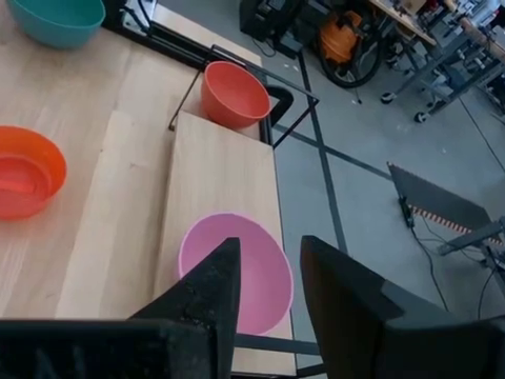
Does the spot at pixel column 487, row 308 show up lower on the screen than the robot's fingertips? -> yes
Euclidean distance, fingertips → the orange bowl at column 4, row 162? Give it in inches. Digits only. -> 17.7
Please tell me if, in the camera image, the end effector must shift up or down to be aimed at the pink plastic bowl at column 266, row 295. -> down
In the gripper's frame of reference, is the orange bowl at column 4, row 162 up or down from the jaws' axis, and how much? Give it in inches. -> down by 2.4
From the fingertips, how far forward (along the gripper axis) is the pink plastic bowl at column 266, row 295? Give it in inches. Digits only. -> 9.9
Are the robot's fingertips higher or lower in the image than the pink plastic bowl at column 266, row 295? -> higher
